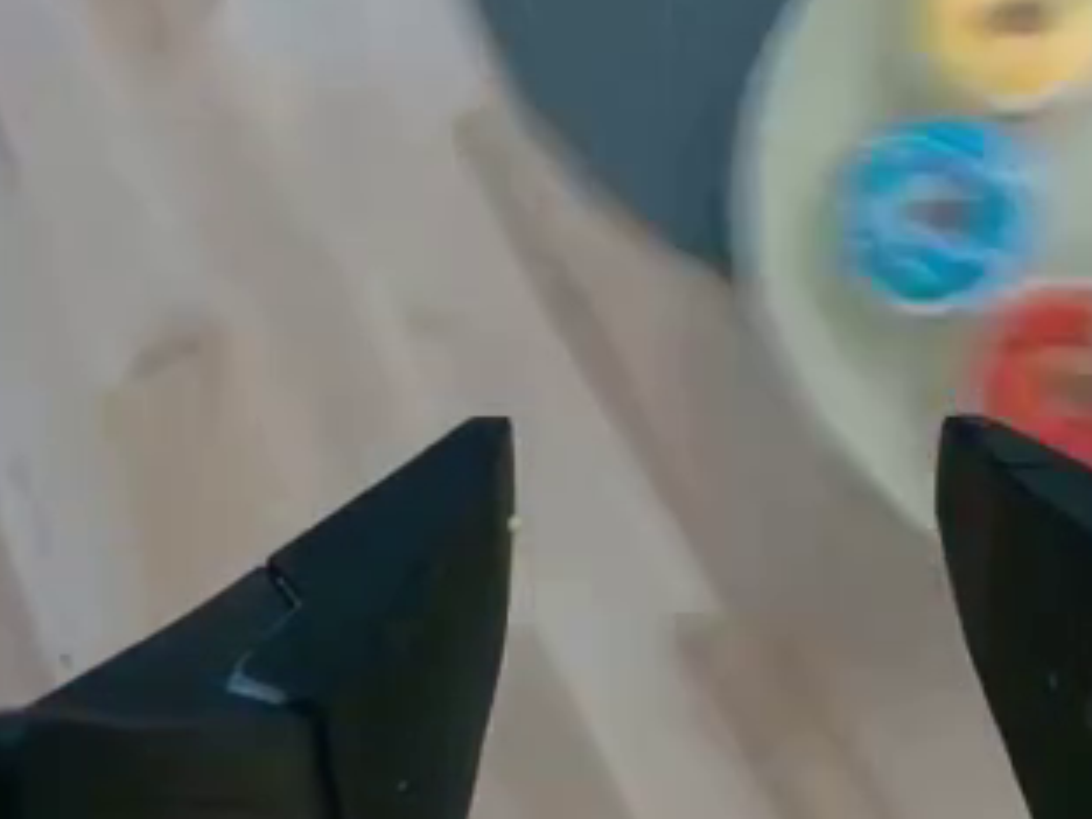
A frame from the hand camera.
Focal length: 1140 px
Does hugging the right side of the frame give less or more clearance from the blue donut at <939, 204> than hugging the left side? less
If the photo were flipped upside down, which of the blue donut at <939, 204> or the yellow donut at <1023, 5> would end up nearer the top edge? the blue donut
